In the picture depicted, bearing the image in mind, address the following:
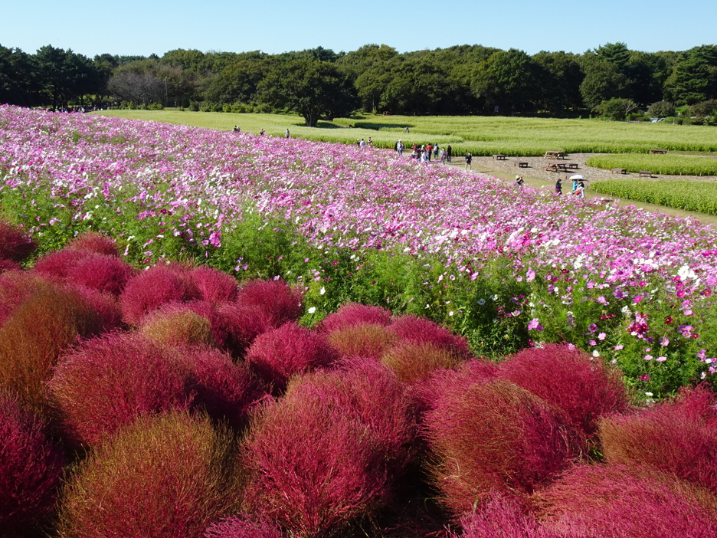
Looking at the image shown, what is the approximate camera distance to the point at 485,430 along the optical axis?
258 cm

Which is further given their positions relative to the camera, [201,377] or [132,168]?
[132,168]

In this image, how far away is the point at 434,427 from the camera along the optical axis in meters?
2.79

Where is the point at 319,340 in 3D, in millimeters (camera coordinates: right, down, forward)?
(-260, 471, 3810)

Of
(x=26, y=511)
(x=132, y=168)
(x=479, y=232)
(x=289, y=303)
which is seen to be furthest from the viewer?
(x=132, y=168)

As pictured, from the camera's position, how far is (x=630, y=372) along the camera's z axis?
17.1 ft

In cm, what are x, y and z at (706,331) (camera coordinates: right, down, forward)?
(307, 55, 511)

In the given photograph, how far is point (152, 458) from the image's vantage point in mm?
2156

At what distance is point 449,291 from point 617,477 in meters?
4.06

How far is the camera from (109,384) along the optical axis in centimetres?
264

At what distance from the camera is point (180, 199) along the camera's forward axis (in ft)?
28.0

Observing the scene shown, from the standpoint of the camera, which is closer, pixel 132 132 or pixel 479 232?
pixel 479 232

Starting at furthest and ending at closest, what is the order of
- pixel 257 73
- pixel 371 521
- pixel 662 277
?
pixel 257 73 → pixel 662 277 → pixel 371 521

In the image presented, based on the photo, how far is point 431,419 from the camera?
2903mm

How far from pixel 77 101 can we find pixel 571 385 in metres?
89.1

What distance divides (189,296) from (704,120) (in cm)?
8477

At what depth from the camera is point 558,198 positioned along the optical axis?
17.3m

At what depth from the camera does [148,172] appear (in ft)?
34.4

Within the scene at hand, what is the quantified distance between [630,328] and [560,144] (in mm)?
43937

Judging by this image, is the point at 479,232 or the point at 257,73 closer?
the point at 479,232

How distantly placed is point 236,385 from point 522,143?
4570 centimetres

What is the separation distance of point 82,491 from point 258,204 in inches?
269

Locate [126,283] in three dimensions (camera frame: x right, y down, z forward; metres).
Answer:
(-2.07, 0.13, 5.17)
